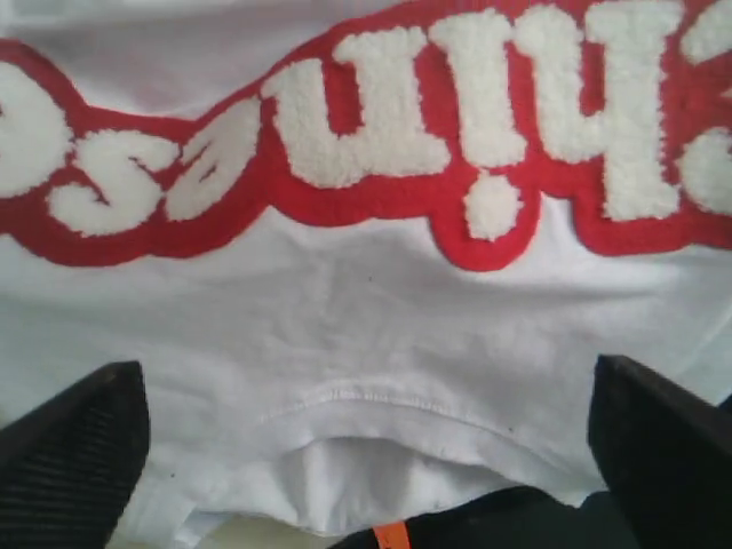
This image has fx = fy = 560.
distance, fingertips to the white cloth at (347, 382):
3.3 inches
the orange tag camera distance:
10.1 inches
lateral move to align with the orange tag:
right: 0.5 inches
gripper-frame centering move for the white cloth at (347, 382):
left: 0.3 inches, then down: 1.7 inches
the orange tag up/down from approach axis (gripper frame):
down: 5.5 inches
